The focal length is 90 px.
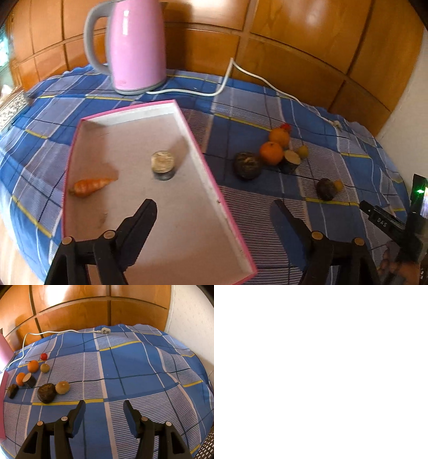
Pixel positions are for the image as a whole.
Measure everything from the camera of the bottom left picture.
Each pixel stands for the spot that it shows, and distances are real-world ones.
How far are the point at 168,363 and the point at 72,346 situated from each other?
0.302 meters

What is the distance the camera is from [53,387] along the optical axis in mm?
141

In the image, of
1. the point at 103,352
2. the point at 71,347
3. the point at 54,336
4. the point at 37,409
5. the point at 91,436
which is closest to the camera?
the point at 91,436

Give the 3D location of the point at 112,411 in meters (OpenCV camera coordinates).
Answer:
(0.009, 0.063, 0.129)

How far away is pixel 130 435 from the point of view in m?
0.100

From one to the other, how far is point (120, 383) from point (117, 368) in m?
0.043

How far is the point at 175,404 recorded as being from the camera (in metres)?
0.127

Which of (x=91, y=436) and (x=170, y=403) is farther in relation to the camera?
(x=170, y=403)

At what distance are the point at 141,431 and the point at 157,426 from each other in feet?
0.063

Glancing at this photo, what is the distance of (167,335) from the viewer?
0.341 meters

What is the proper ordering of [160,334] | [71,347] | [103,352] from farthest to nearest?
[160,334] > [71,347] > [103,352]

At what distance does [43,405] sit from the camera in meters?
0.130

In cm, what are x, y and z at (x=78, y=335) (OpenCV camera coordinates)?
(-9.9, -13.0, 27.6)

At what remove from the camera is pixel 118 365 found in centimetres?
20.5

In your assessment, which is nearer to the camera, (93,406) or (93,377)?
(93,406)

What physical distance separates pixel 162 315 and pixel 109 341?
0.443 m

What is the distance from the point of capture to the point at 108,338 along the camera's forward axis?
248 millimetres

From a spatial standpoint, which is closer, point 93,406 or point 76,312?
point 93,406

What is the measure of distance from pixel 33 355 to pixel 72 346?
182 mm

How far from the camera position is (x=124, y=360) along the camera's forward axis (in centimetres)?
21.5

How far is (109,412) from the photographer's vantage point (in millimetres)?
128

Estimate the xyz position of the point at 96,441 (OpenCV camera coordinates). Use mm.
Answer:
(-14, 99, 94)

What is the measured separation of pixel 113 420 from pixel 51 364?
0.718 feet
